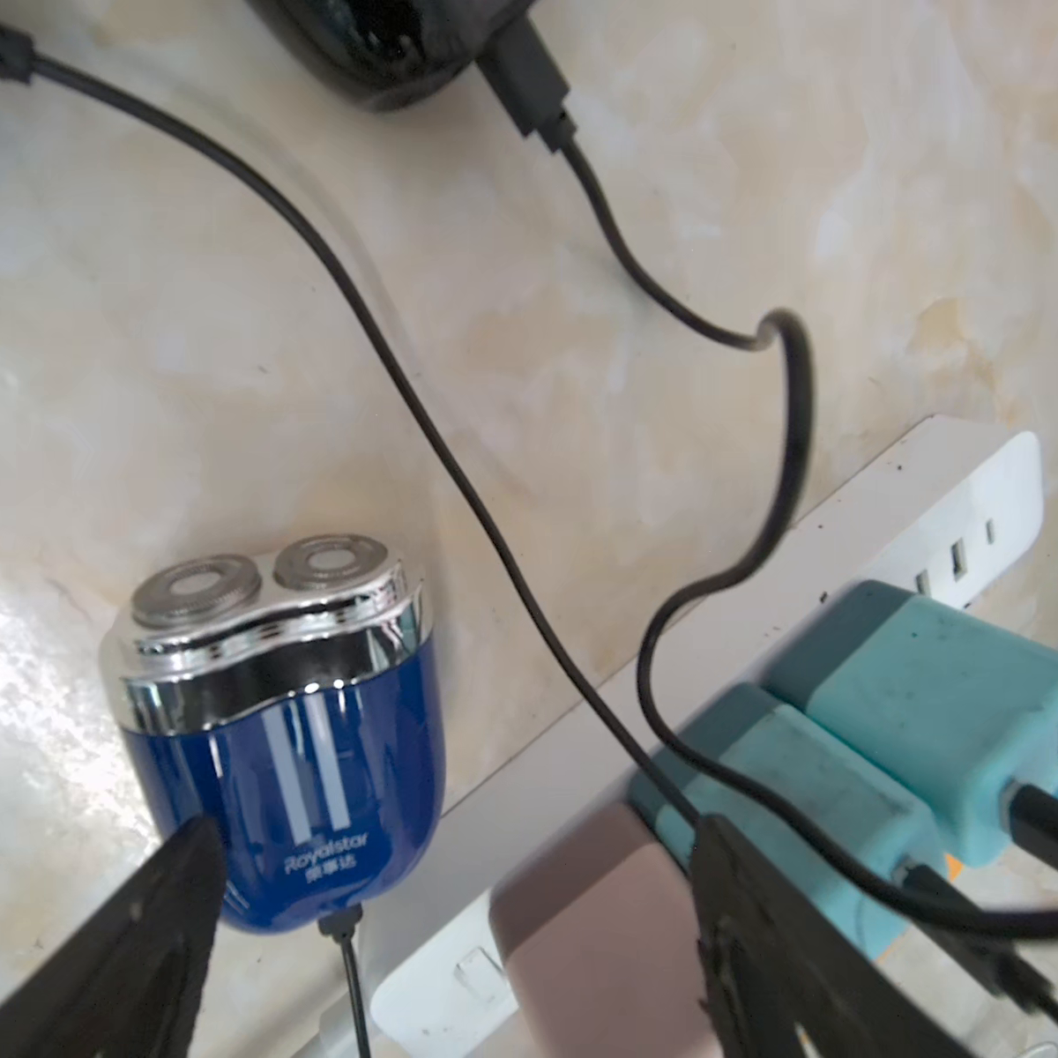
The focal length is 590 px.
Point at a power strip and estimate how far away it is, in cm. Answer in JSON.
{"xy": [935, 519], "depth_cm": 15.6}
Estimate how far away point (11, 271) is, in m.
0.095
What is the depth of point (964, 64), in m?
0.149
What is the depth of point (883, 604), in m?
0.140
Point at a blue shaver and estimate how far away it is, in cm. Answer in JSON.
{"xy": [270, 674], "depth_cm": 9.4}
